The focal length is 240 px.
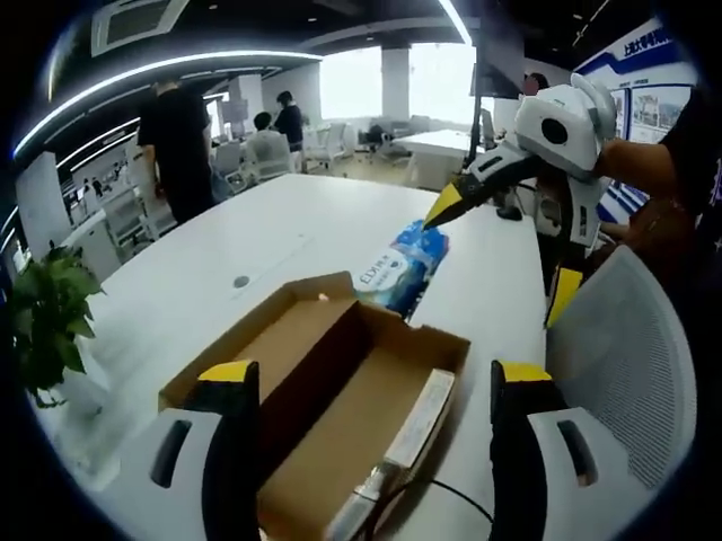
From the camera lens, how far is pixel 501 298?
41.2 centimetres

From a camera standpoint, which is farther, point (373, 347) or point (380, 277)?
point (380, 277)

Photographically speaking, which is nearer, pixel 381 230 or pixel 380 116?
pixel 381 230

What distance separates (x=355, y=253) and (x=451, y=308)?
0.252 meters

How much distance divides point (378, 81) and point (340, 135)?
2117 mm

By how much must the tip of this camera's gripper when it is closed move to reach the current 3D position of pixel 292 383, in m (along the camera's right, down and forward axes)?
(-0.081, 0.081, 0.098)

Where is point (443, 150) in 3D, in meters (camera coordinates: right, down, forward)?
(0.663, -1.009, 1.941)

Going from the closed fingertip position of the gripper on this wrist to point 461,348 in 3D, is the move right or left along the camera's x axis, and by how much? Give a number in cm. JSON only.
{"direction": "right", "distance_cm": 10.7}

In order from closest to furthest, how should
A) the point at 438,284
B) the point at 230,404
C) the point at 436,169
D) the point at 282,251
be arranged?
the point at 230,404, the point at 438,284, the point at 282,251, the point at 436,169

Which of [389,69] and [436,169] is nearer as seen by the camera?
[436,169]

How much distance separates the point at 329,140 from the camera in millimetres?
3274

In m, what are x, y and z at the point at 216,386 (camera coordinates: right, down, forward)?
(-0.060, 0.049, 0.069)

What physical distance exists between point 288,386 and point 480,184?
0.893ft

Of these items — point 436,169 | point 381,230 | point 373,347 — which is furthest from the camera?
point 436,169

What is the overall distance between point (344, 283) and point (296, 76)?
6.666m

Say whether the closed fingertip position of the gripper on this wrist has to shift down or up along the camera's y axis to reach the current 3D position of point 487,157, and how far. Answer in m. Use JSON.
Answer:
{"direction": "up", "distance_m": 0.146}

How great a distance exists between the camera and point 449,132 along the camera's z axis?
321.7 centimetres

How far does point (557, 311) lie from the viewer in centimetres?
13.7

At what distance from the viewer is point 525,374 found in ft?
0.280

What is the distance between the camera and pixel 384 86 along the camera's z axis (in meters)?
4.099

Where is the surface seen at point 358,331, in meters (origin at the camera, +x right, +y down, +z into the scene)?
(-0.018, 0.096, 0.314)

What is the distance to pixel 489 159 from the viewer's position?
18.5cm

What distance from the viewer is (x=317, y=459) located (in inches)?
7.99

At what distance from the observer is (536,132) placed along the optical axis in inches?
5.14

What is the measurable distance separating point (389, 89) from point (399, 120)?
0.762 metres

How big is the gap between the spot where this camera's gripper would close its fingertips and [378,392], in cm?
20.0

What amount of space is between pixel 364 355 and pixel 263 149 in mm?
2796
